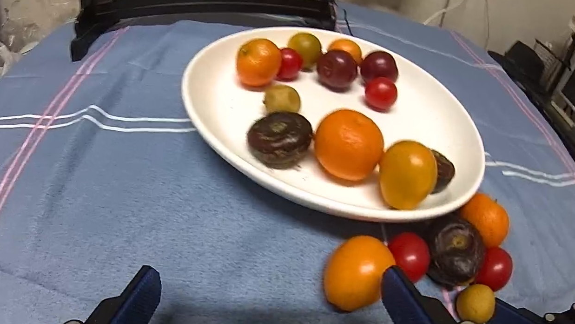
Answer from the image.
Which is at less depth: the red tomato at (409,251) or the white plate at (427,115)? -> the red tomato
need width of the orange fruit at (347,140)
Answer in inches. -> 1.7 inches
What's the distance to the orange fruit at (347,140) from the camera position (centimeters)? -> 15.9 centimeters
